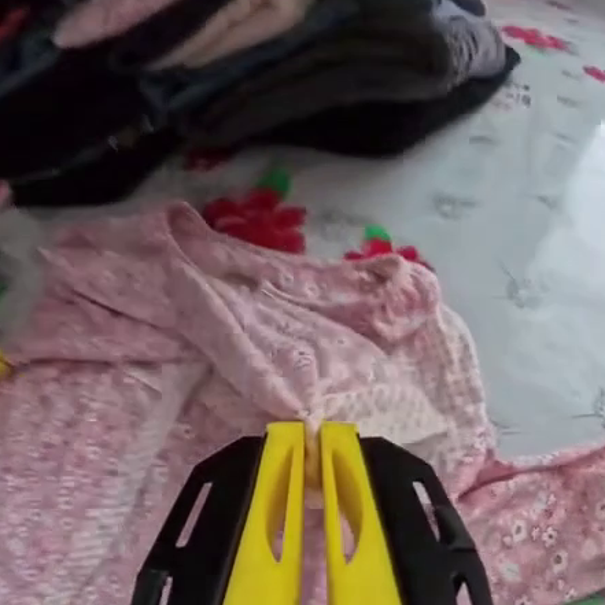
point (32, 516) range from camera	10.2 inches.
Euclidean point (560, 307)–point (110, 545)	16.2 inches.
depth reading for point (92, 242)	16.4 inches.
